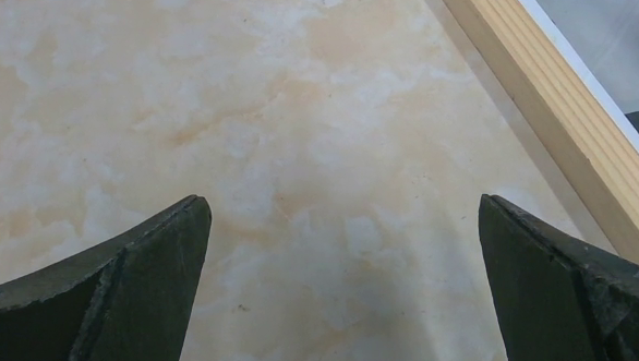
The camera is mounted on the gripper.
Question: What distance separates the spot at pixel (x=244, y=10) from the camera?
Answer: 25 centimetres from the camera.

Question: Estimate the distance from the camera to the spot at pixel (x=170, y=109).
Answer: It's about 22 centimetres away.

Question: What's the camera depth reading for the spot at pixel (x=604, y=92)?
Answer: I'd say 20 centimetres.

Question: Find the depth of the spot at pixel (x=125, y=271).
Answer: I'd estimate 10 centimetres.

